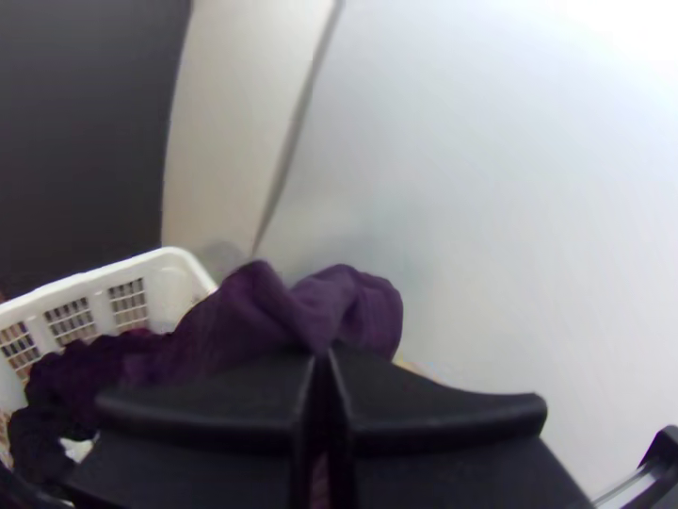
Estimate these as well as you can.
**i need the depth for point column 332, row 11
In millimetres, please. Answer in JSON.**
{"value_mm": 476}

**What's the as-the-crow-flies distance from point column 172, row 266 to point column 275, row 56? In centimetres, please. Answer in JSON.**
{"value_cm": 48.9}

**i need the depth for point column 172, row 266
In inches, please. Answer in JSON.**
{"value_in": 23.7}

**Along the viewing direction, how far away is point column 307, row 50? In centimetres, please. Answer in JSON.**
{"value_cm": 53.6}

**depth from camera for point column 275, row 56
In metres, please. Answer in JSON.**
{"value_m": 0.582}

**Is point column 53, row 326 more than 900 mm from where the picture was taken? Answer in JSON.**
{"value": false}

